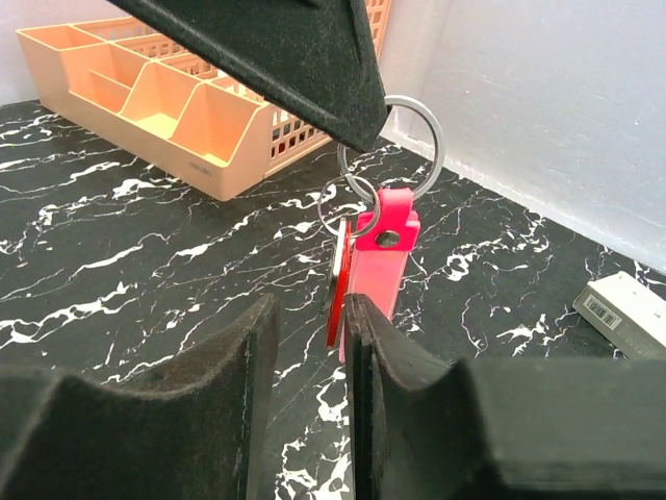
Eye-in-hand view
Identify the one closer to the camera: the slim pink tag @ column 380, row 260 or pixel column 128, row 88.
the slim pink tag @ column 380, row 260

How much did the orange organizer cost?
The photo doesn't show what the organizer cost, so I can't tell.

Pixel column 158, row 159 is how far from the slim pink tag @ column 380, row 260?
0.401 m

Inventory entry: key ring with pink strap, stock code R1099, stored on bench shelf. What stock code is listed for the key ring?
The stock code listed for the key ring is R1099.

Between pixel column 302, row 95 and pixel column 101, row 290, which is nearer the lens?
pixel column 302, row 95

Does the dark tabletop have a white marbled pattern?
Yes, it does.

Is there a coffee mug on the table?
No, none is visible.

Work out how far pixel column 548, row 122 is from the camera's viewpoint.
0.493 m

